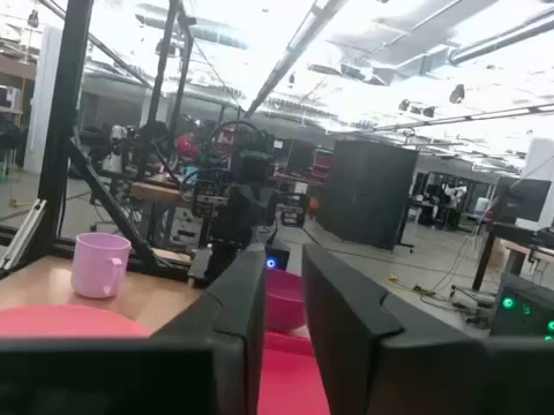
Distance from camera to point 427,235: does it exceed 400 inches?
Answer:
No
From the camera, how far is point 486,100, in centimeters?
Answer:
Maybe 539.2 centimeters.
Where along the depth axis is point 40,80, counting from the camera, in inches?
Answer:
About 176.7 inches from the camera.
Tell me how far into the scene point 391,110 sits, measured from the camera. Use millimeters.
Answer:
5469 millimeters or so.
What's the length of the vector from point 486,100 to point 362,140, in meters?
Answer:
That's roughly 1.753 meters.
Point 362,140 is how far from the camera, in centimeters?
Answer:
Its depth is about 560.0 centimeters.
